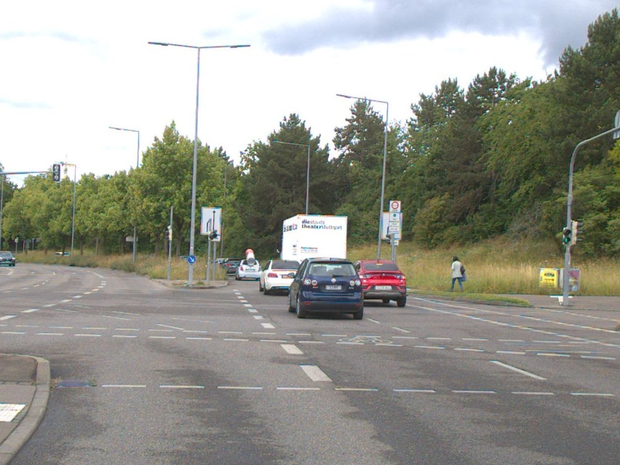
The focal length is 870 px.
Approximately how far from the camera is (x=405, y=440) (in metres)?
7.35

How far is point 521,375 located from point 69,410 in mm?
6346

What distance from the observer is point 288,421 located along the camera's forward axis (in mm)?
8099

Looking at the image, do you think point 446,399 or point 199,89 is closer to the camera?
point 446,399

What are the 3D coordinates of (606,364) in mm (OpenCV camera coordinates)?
(4415, 1895, 13448)

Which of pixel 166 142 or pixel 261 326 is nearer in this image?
pixel 261 326

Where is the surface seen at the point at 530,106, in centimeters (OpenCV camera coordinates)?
(1472, -802, 6019)

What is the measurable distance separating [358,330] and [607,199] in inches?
1399

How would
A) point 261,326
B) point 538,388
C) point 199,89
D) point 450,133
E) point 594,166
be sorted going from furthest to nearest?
point 450,133 → point 594,166 → point 199,89 → point 261,326 → point 538,388

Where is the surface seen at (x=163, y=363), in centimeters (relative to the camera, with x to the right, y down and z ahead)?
(-203, 173, 1195)

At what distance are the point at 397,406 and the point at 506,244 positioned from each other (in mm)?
58388

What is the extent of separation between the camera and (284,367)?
1209cm

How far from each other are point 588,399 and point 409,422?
2827mm

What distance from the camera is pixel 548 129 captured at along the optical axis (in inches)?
2224

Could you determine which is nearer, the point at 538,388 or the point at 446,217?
the point at 538,388

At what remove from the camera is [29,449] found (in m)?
6.76

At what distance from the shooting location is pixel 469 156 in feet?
238

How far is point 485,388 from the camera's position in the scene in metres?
10.7

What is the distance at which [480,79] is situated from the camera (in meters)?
72.6

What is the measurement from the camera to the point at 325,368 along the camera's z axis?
12045mm

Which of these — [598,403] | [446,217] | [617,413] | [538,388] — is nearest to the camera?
[617,413]

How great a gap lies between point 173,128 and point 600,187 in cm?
2932

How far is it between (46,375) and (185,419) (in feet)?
9.40
